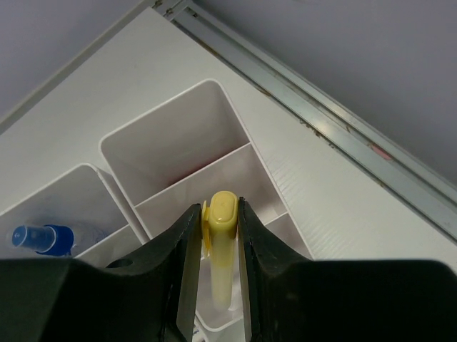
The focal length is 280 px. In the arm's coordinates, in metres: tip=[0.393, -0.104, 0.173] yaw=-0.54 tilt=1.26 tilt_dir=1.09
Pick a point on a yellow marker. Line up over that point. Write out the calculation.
Yellow marker: pixel (221, 249)
Going straight down, the gripper lands at: (220, 209)
Error right in the image ≈ 0.001 m
Error up in the image ≈ -0.021 m
Image right, in the arm's axes = (cos(yaw), sin(yaw)) = (cos(-0.54), sin(-0.54)) = (0.858, -0.514)
Image up, in the arm's axes = (-sin(yaw), cos(yaw)) = (0.514, 0.858)
Move = error right · image right + error up · image up = 0.001 · (0.858, -0.514) + (-0.021) · (0.514, 0.858) = (-0.010, -0.019) m
New position = tip + move = (0.393, -0.104) + (-0.010, -0.019) = (0.383, -0.123) m
Length of the move = √((-0.010)² + (-0.019)²) = 0.021 m
Lined up to begin with (within 0.02 m)? 0.021 ≥ 0.02, so no
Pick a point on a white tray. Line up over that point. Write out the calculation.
White tray: pixel (181, 130)
Going straight down, the gripper lands at: (220, 209)
Error right in the image ≈ -0.041 m
Error up in the image ≈ 0.077 m
Image right, in the arm's axes = (cos(yaw), sin(yaw)) = (cos(-0.54), sin(-0.54)) = (0.858, -0.514)
Image up, in the arm's axes = (-sin(yaw), cos(yaw)) = (0.514, 0.858)
Move = error right · image right + error up · image up = -0.041 · (0.858, -0.514) + 0.077 · (0.514, 0.858) = (0.004, 0.087) m
New position = tip + move = (0.393, -0.104) + (0.004, 0.087) = (0.397, -0.017) m
Length of the move = √(0.004² + 0.087²) = 0.087 m
Lined up to begin with (within 0.02 m)? 0.087 ≥ 0.02, so no
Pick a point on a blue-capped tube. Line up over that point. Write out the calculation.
Blue-capped tube: pixel (36, 236)
Going straight down, the gripper lands at: (220, 209)
Error right in the image ≈ -0.135 m
Error up in the image ≈ -0.005 m
Image right, in the arm's axes = (cos(yaw), sin(yaw)) = (cos(-0.54), sin(-0.54)) = (0.858, -0.514)
Image up, in the arm's axes = (-sin(yaw), cos(yaw)) = (0.514, 0.858)
Move = error right · image right + error up · image up = -0.135 · (0.858, -0.514) + (-0.005) · (0.514, 0.858) = (-0.118, 0.065) m
New position = tip + move = (0.393, -0.104) + (-0.118, 0.065) = (0.275, -0.039) m
Length of the move = √((-0.118)² + 0.065²) = 0.135 m
Lined up to begin with (within 0.02 m)? 0.135 ≥ 0.02, so no
